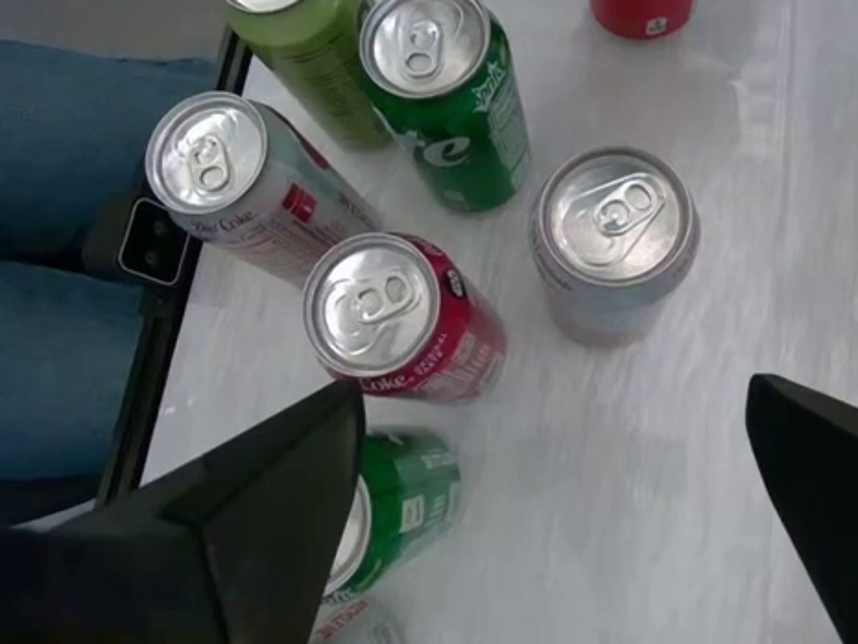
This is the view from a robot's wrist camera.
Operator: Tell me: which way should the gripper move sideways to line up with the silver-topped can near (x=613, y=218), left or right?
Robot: right
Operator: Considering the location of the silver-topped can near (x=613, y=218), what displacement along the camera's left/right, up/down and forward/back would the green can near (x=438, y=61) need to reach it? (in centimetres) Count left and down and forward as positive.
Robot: (-6.7, 6.7, -2.3)
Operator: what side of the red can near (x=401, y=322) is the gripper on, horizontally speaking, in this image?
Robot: right
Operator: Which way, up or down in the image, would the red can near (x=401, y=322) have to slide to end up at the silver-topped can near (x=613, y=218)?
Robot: up
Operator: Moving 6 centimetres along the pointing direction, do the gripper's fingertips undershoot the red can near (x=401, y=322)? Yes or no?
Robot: Yes.
